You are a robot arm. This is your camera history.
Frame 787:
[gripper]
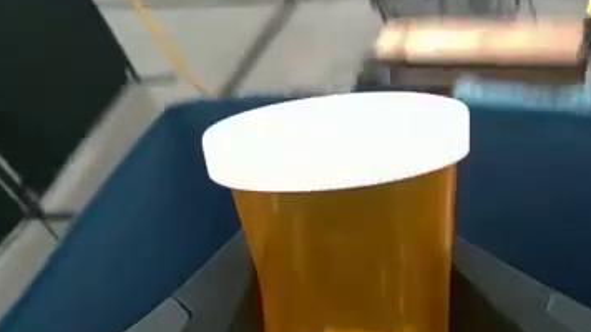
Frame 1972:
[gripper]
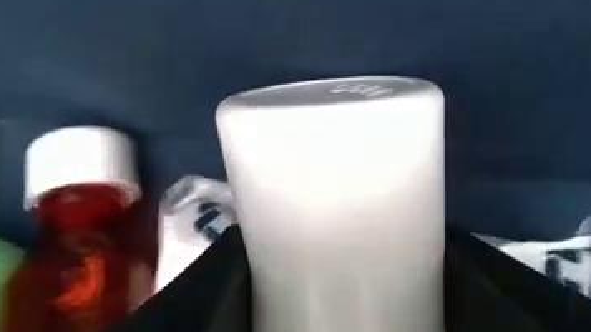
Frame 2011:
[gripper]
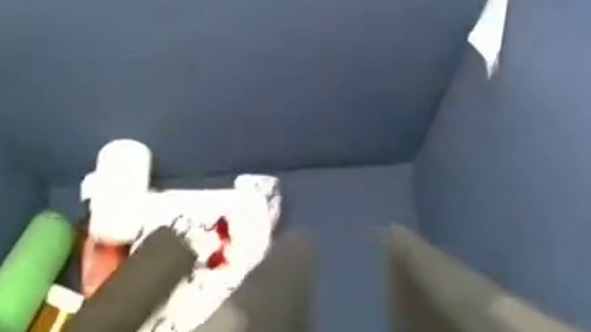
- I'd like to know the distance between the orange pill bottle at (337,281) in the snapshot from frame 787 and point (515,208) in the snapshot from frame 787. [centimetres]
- 31.3 cm
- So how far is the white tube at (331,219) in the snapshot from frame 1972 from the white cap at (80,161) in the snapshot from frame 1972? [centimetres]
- 8.3 cm
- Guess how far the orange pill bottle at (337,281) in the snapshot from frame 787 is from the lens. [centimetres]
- 7.8 cm
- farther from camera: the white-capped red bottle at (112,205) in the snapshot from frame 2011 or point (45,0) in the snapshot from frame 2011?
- The white-capped red bottle at (112,205) in the snapshot from frame 2011
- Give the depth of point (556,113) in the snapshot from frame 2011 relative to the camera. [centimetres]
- 26.5 cm
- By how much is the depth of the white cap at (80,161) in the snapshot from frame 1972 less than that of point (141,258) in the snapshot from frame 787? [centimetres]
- 27.6 cm
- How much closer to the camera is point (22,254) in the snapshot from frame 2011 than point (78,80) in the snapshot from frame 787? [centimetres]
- 160.4 cm
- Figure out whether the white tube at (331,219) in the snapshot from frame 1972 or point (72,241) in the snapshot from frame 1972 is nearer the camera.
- The white tube at (331,219) in the snapshot from frame 1972
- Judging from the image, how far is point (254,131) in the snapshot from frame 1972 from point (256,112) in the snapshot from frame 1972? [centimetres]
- 0.3 cm
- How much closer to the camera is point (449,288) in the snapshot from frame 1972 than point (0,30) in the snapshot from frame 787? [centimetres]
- 161.0 cm
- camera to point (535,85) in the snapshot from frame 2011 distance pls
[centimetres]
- 28.2 cm
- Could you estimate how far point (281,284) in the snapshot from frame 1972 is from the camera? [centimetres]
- 8.8 cm
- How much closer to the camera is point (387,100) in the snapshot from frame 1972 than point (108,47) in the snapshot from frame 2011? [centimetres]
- 25.7 cm
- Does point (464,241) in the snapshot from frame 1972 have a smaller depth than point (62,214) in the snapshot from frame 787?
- Yes
